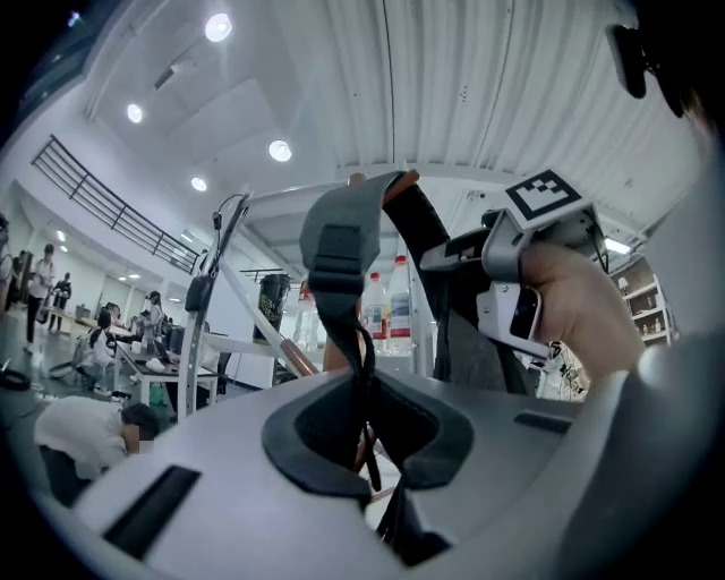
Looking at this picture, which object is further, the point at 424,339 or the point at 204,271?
the point at 204,271

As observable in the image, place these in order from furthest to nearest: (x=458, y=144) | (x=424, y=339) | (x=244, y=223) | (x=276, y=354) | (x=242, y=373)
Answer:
(x=242, y=373) > (x=458, y=144) > (x=244, y=223) > (x=276, y=354) > (x=424, y=339)

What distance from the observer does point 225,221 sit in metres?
0.43

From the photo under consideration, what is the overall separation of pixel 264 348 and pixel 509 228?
455 millimetres

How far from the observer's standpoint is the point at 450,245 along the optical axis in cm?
18.1

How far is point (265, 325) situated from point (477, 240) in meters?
0.37

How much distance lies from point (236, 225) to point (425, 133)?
136.4 centimetres

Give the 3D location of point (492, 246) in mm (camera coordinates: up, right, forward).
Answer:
(34, 108, 119)

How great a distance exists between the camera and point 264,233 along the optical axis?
0.60 metres

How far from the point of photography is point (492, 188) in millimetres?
1129

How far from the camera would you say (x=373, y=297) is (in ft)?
1.47

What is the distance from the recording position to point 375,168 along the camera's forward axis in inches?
48.84

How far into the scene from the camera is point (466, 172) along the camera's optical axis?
1.13 metres

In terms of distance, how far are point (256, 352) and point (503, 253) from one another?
0.46 metres

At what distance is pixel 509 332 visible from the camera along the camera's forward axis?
106mm

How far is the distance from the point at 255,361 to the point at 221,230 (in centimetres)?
381.4

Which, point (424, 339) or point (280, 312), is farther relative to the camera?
point (280, 312)

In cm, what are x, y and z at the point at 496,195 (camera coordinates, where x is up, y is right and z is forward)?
(94.1, 138.0, 134.8)

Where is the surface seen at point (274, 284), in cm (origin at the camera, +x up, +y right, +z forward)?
(0.7, -22.8, 42.1)

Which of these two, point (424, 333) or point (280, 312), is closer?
point (424, 333)

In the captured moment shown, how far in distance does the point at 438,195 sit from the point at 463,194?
259 mm

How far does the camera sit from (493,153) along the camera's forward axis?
0.97 m

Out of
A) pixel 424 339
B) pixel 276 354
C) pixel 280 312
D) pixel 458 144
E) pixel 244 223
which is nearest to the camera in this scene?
pixel 424 339
